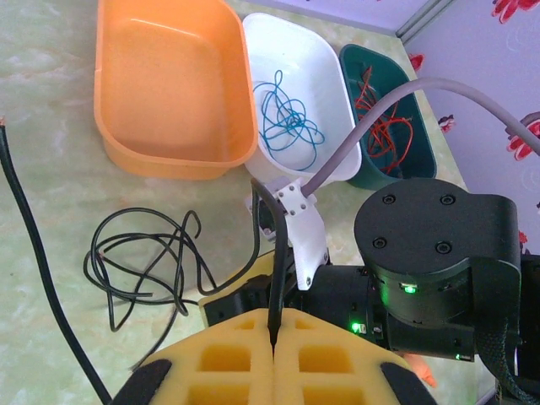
distance from camera to point <49, 295>	11.2 inches
less depth (point <425, 165> vs point <90, 229>)	Point <90, 229>
point <98, 261> to point <67, 247> straight line	1.1 inches
Distance (point <90, 229>, point <85, 270>)	1.5 inches
point <110, 218> ↔ point <425, 165> distance	18.7 inches
